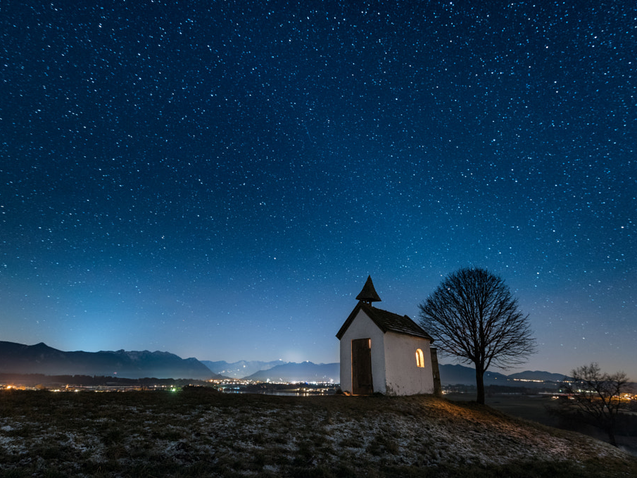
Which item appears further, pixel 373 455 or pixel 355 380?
pixel 355 380

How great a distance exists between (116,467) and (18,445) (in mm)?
2841

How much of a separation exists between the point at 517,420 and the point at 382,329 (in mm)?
13592

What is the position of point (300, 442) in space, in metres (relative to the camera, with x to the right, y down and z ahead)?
(-0.70, 8.10, 12.37)

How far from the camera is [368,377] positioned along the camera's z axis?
85.6 ft

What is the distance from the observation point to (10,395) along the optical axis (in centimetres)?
1347

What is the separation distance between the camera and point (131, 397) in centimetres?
1586

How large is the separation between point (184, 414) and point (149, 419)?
165 centimetres

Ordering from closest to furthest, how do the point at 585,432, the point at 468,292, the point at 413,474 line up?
the point at 413,474, the point at 468,292, the point at 585,432

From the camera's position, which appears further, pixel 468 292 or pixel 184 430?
pixel 468 292

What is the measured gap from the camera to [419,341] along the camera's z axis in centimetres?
3109

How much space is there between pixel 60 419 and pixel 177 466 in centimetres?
522

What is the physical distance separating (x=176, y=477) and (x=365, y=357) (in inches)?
814

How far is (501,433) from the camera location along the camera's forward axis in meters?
20.7

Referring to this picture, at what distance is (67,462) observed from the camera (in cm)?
817

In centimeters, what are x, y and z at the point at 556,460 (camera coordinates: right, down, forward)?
(1306, 1232, 1731)

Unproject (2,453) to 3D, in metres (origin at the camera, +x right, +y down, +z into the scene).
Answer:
(-8.11, 5.58, 8.09)

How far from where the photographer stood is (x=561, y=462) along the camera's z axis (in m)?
16.9

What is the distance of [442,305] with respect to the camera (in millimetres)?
33049

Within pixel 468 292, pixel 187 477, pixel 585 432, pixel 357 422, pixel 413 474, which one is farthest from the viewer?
pixel 585 432

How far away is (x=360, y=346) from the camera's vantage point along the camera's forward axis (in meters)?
27.4

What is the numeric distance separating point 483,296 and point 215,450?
2918cm

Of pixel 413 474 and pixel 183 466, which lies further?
pixel 413 474
